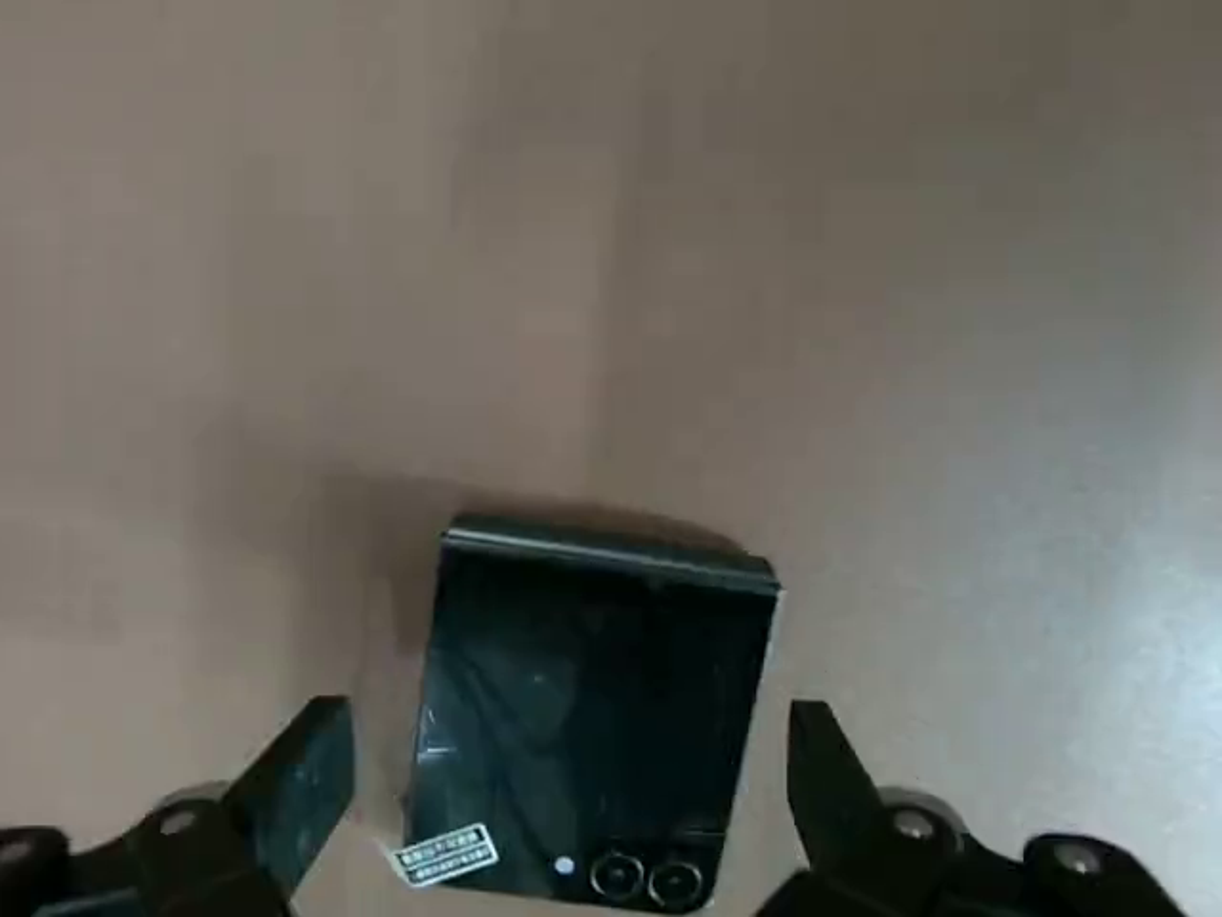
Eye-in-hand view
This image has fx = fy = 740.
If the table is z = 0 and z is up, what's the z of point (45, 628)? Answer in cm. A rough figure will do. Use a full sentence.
Relative to the table, the height of point (45, 628) is 0 centimetres.

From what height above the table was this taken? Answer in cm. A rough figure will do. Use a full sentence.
The lens's height over the table is 16 centimetres.

